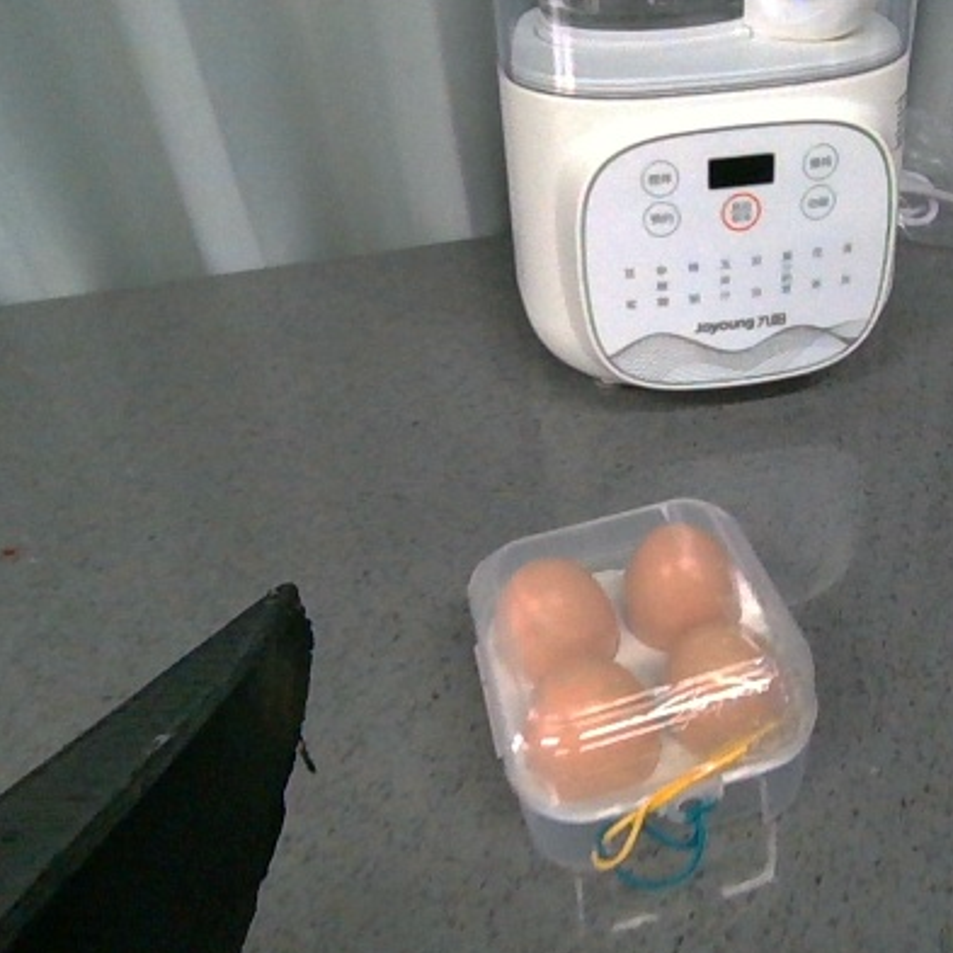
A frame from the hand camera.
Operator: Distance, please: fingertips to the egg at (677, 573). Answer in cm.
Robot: Around 22.8 cm.
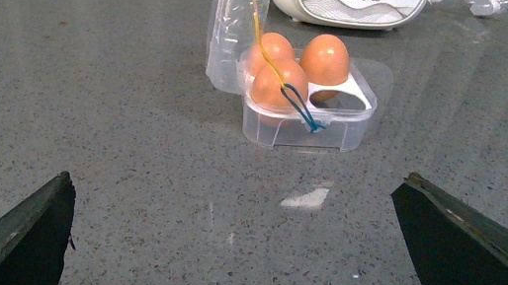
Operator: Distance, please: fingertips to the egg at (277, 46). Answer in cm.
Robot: Around 23.0 cm.
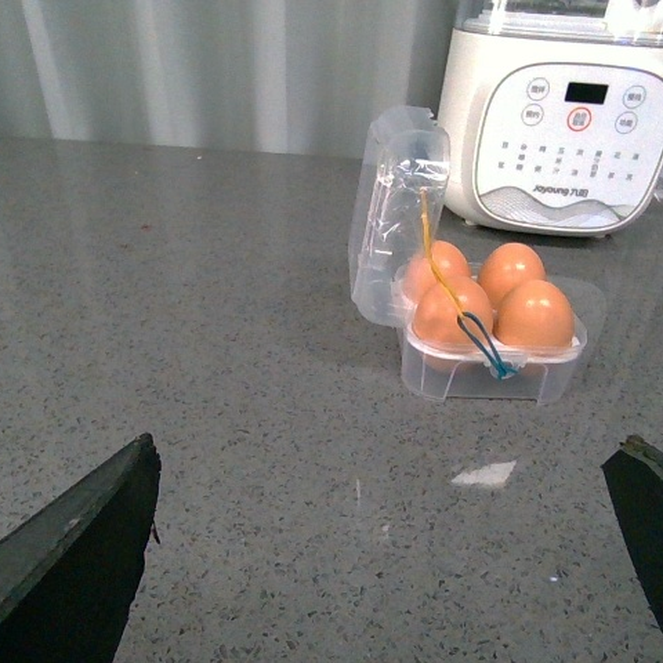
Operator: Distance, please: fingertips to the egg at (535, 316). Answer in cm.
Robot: Around 21.1 cm.
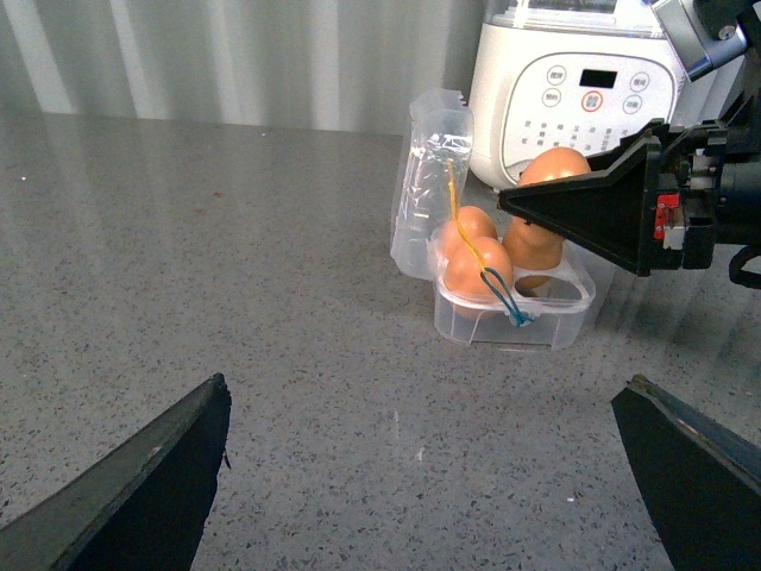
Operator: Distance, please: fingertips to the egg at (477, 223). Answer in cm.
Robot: Around 22.8 cm.
